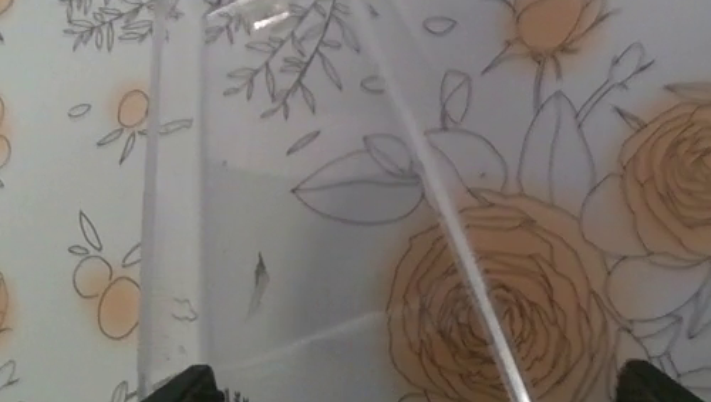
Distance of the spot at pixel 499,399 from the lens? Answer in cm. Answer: It's about 10.2 centimetres away.
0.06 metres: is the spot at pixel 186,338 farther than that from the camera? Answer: Yes
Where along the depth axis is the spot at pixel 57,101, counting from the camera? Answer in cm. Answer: I'd estimate 14.6 centimetres.
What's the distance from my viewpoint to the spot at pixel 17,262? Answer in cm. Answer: Approximately 14.4 centimetres.
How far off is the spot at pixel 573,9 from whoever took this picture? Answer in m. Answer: Approximately 0.106 metres.
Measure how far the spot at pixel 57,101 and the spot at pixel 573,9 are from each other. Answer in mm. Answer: Estimated: 115 millimetres.
